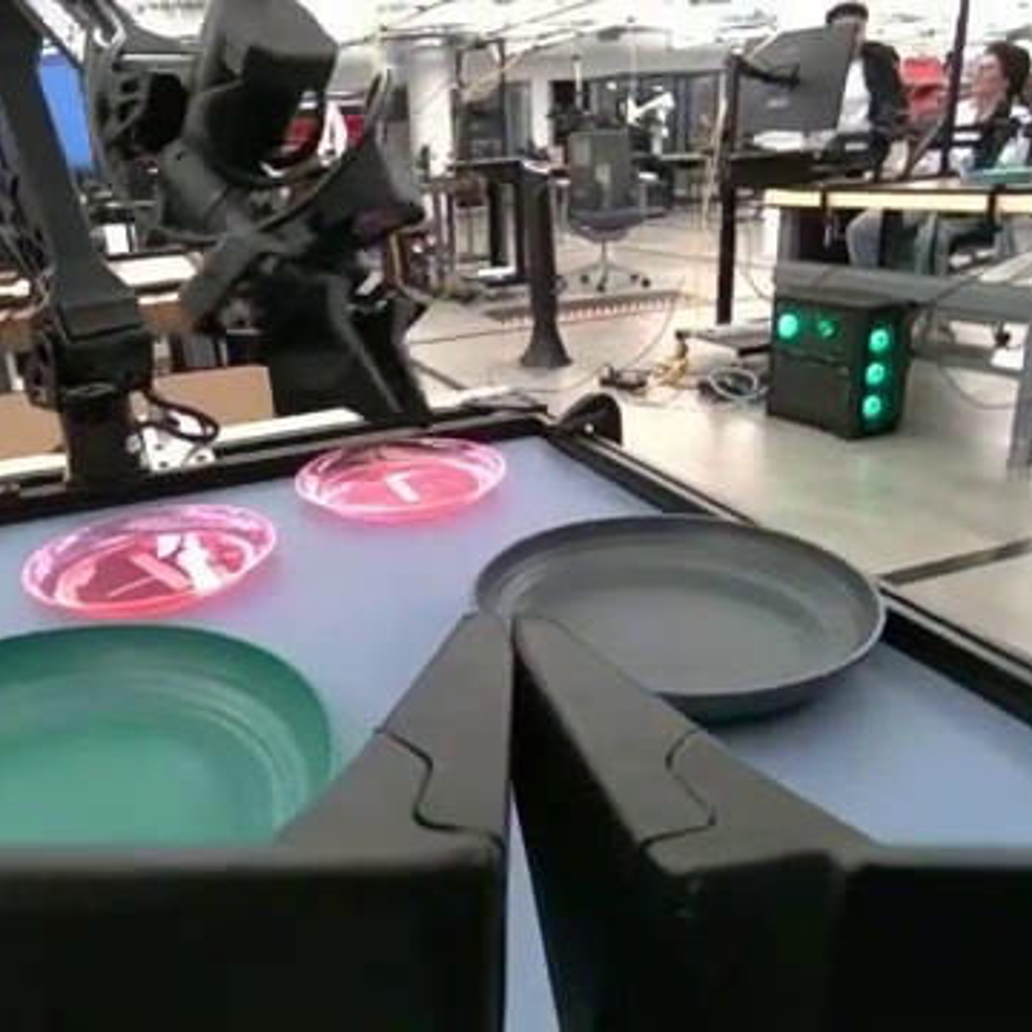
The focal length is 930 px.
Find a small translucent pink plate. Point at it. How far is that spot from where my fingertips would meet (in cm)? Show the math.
Where the fingertips would meet: pixel (498, 674), depth ≈ 10.9 cm
Small translucent pink plate: pixel (153, 560), depth ≈ 60.5 cm
Ahead = object depth − fingertip depth = 60.5 − 10.9 = 49.6 cm
Right of the fingertips ≈ -17.7 cm
Down from the fingertips ≈ 1.0 cm
Distance = √(ahead² + right² + down²) = √(49.6² + (-17.7)² + 1.0²) = 52.7 cm
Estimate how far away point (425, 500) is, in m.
0.665
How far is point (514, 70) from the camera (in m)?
4.361
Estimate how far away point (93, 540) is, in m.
0.637
